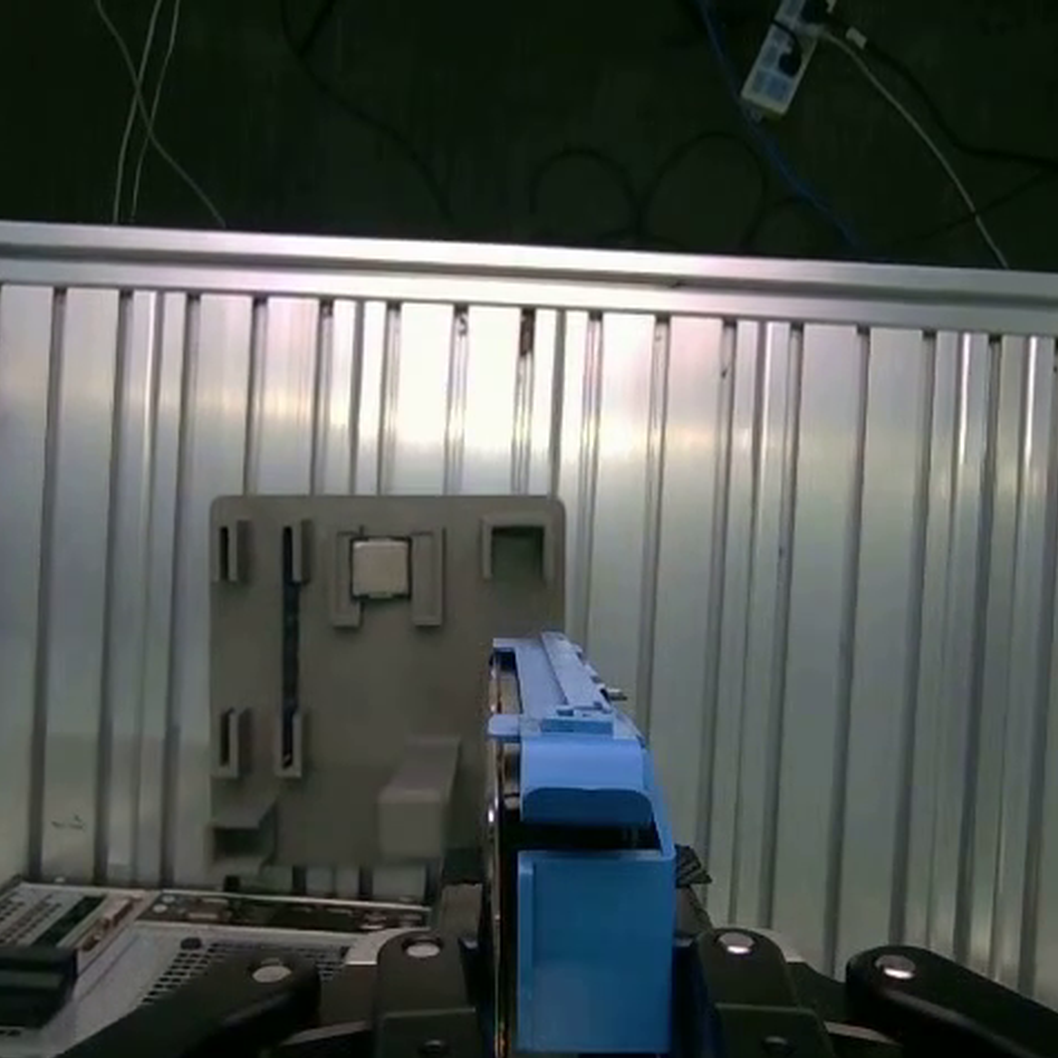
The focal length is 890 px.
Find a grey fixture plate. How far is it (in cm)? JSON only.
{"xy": [387, 668], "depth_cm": 51.9}
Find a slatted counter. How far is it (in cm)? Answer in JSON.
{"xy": [869, 626], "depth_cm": 52.8}
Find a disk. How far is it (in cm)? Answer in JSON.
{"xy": [568, 768], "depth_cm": 12.2}
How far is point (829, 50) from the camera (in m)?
1.358
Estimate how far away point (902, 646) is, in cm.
52.8
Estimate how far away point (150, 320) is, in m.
0.527
